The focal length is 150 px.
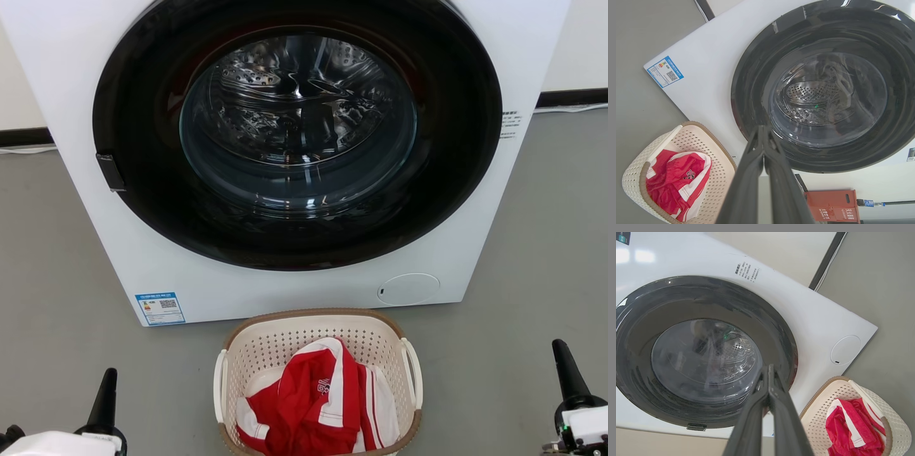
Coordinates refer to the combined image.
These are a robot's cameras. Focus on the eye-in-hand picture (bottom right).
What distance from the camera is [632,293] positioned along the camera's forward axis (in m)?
0.28

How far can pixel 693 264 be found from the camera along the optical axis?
0.29 metres

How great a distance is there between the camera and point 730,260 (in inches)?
11.68

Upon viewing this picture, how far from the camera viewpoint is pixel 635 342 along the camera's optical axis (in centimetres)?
32.4

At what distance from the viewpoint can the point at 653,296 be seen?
0.28 m

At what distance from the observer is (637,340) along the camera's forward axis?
0.32 m

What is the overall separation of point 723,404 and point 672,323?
318 millimetres

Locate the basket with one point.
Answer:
(897, 425)

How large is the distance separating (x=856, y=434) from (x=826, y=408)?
108mm

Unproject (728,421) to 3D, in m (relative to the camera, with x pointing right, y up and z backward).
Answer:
(-0.125, -0.259, -0.511)

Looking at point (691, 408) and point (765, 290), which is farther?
point (691, 408)

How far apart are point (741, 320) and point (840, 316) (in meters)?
0.25

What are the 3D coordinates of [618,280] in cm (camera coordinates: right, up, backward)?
(-29.2, 12.7, -29.2)

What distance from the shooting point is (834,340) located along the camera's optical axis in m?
0.42

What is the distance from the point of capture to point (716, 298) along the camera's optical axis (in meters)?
0.29

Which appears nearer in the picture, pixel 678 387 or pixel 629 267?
pixel 629 267

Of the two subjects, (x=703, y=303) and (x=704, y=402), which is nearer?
(x=703, y=303)

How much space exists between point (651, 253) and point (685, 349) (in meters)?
0.23
